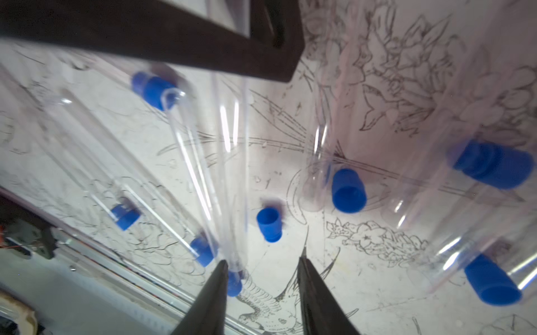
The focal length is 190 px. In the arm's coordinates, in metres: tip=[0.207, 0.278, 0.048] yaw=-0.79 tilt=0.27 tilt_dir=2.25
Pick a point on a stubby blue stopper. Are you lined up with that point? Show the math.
Stubby blue stopper: at (269, 218)
Going straight down, the gripper lands at: (277, 228)
Offset right in the image ≈ -0.006 m
Offset up in the image ≈ 0.004 m
Image right, in the arm's axes = (cos(yaw), sin(yaw)) = (cos(-0.79), sin(-0.79)) = (0.704, -0.710)
Image up, in the arm's axes = (-sin(yaw), cos(yaw)) = (0.710, 0.704)
Move = offset right × image right + offset up × image up = -0.006 × (0.704, -0.710) + 0.004 × (0.710, 0.704) = (-0.001, 0.007) m
New position = tip + move = (0.207, 0.278) + (-0.001, 0.007) = (0.206, 0.285) m
Length of the move = √((-0.001)² + 0.007²) = 0.007 m
Lined up (within 0.02 m)? 0.007 < 0.02, so yes
